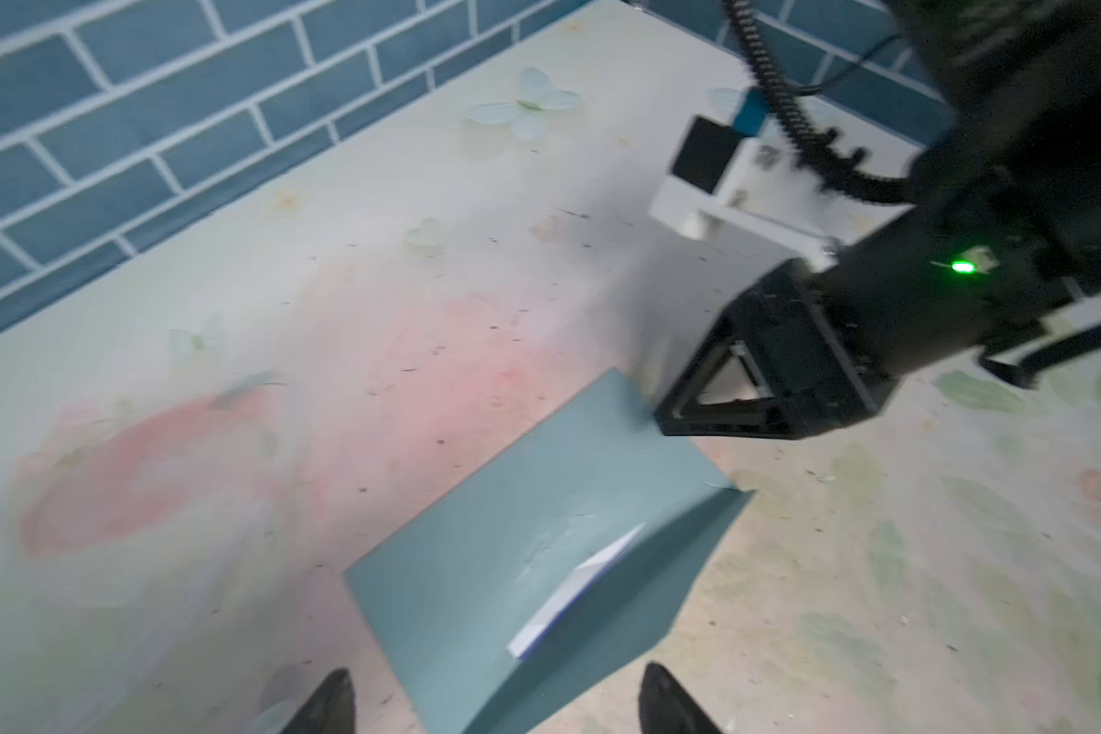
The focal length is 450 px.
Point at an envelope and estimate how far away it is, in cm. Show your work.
Position in the image: (481, 587)
Edges: (401, 682), (702, 454)
Size in pixels = √((702 - 401)² + (682 - 454)²) = 378 px
True size ≈ 22.1 cm
Depth = focal length · true size / size in pixels = 450 · 22.1 / 378 = 26.3 cm
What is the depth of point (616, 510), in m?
0.279
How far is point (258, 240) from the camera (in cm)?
39.3
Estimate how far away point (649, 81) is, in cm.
46.7
